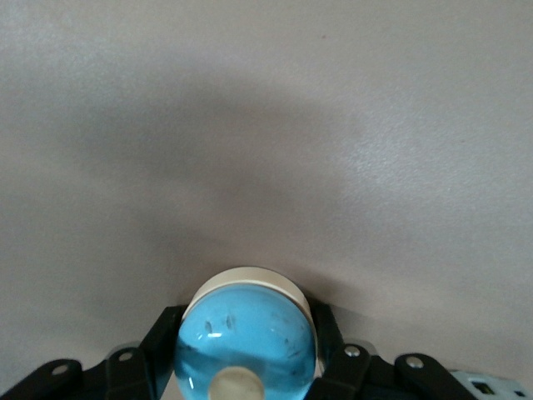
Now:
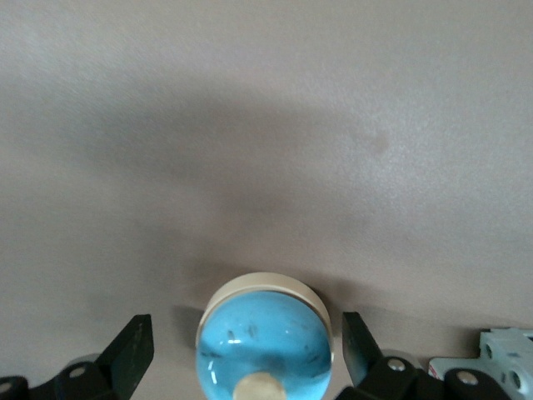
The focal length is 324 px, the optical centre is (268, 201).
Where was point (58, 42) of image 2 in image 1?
[17, 59]
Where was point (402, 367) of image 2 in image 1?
on the gripper
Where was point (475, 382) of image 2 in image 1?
on the gripper
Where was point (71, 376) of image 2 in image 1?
on the gripper
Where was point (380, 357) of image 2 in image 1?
on the gripper
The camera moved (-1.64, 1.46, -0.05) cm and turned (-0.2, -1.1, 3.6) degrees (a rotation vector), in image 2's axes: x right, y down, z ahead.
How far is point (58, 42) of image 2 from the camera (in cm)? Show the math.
Match in image 1: (17, 59)
Lens distortion: small
With the camera's turn undone = (17, 59) rotated by (0.2, 1.1, -3.6) degrees = (18, 75)
Shift in x = 18 − 58 = -40 px
Pixels from centre = 18 − 268 = -250 px
Depth = (focal length × move right − pixels from centre × move ahead) / shift = (324 × (-1.64) − (-250) × (-0.05)) / (-40) = (-531.36 − 12.5) / (-40) = -543.86 / (-40) = 13.6 cm
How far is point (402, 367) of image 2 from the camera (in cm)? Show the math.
Match in image 1: it moves with the camera, so can't triangulate
Estimated depth ≈ 10.1 cm
